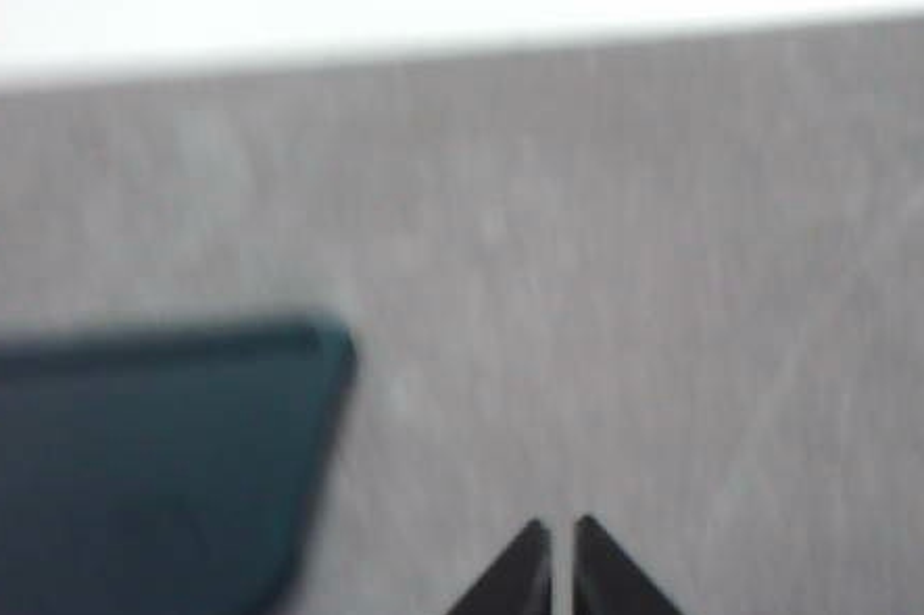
**Question:** Would moving the gripper 9 centimeters in its pointing direction leave it still before the dark teal plate located at (82, 486)? (Y/N)
**Answer:** Y

**Question:** lateral offset of the dark teal plate located at (82, 486) from the gripper fingers?
**Answer:** About 16.6 centimeters to the left.

